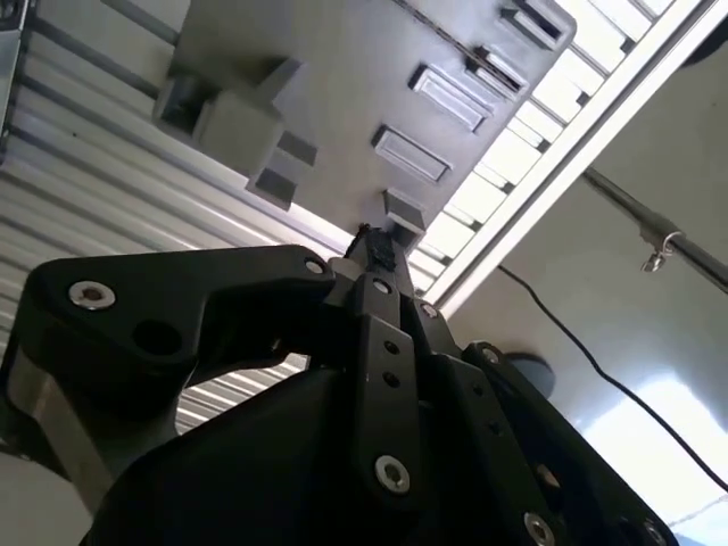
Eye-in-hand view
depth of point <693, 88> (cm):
107.8
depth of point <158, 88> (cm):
30.8
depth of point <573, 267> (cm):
134.9
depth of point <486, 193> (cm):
35.5
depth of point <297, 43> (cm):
29.0
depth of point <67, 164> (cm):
33.5
